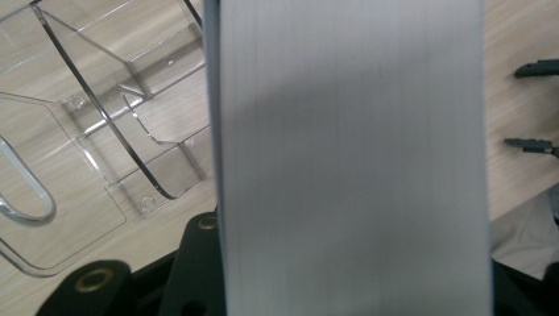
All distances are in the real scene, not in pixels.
The distance of the spot at (x=85, y=121) from the spot at (x=197, y=260) is about 11.4 in.
In camera coordinates, the spot at (x=29, y=174) has a depth of 8.1 in.
The estimated depth of the spot at (x=197, y=260) from the camera is 2.9 in.
Looking through the camera, the spot at (x=45, y=235) is about 11.6 in away.
